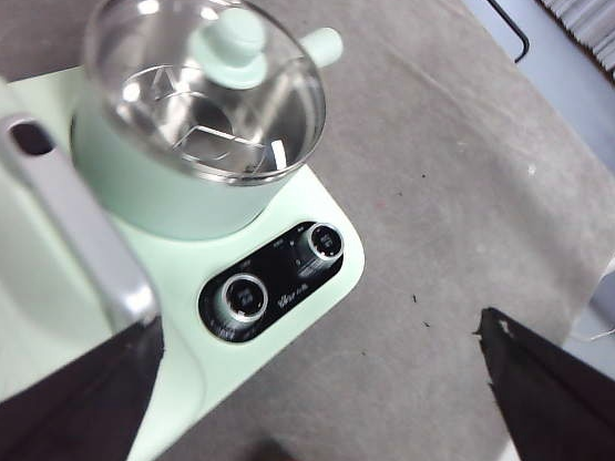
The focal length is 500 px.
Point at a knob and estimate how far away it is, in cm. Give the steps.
Position in the image: (242, 298)
Endpoints: (220, 322), (261, 281)
Apparent size = √((261 - 220)² + (322 - 281)²) = 58 px
Real size ≈ 3.7 cm
Distance from the camera = focal length × real size / apparent size = 500 × 3.7 / 58 = 31.9 cm
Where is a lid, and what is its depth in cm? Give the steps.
Position in the image: (242, 72)
Endpoints: (96, 9), (310, 151)
Apparent size = √((310 - 96)² + (151 - 9)²) = 257 px
Real size ≈ 15.2 cm
Distance from the camera = focal length × real size / apparent size = 500 × 15.2 / 257 = 29.6 cm
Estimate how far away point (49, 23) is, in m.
0.455
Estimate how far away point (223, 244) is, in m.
0.367
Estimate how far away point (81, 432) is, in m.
0.089
